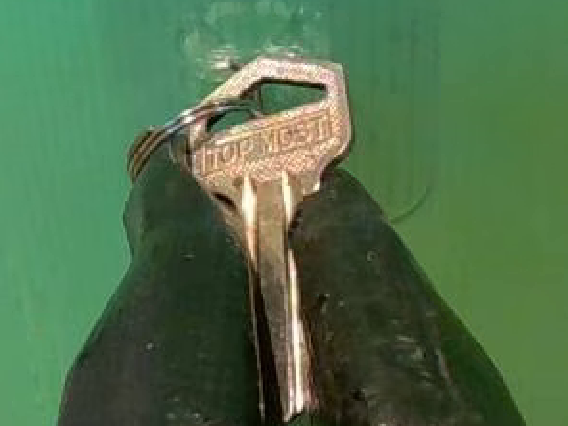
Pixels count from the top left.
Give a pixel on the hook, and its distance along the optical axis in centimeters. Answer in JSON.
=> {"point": null, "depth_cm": null}
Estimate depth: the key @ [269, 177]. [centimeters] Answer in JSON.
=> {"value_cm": 10.1}
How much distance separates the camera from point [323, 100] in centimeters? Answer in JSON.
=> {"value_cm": 11.2}
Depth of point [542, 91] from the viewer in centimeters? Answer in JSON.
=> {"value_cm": 12.9}
